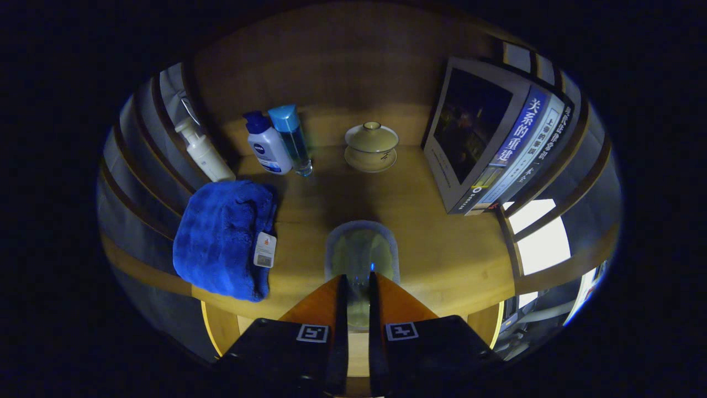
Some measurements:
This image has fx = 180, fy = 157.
how far between the point at (331,188) and the wooden bench at (442,243)
[mm] Number only.
199

Depth of the point at (305,230) from the viewer, in mm? Number only.
253

is the point at (337,185) more distant from the lens than the wooden bench at (442,243)
Yes.

Depth reading at the point at (354,99), in mm? Number only.
257

